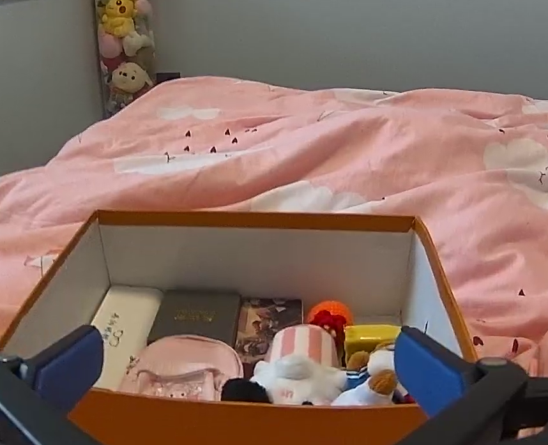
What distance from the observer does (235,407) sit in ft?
0.72

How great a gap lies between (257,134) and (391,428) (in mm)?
562

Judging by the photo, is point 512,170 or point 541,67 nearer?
point 512,170

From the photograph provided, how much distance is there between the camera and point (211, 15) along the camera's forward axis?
1.83 m

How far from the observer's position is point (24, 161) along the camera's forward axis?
62.29 inches

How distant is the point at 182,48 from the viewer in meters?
1.93

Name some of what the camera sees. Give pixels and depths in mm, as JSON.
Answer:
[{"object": "dark flat box", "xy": [198, 314], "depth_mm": 394}, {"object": "orange box", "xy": [246, 426], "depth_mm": 225}, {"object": "white case", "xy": [124, 327], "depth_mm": 382}, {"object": "pink-striped plush", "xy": [300, 355], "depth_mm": 298}, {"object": "pink duvet", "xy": [386, 145], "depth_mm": 578}, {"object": "pink pouch", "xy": [182, 365], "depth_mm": 310}]

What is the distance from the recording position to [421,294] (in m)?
0.36

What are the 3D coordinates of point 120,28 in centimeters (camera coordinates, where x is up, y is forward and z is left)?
(80.3, 181.1, 62.7)

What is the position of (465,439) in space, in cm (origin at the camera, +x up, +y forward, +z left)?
(-3.4, 6.6, -3.0)

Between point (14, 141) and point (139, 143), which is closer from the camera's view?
point (139, 143)

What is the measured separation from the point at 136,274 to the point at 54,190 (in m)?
0.18

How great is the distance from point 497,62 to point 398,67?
385mm

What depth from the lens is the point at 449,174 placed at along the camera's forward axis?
1.846ft

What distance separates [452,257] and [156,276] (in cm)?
28.4

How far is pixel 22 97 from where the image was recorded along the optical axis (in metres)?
1.52

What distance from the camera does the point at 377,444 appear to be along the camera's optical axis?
0.22 meters

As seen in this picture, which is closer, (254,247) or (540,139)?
(254,247)
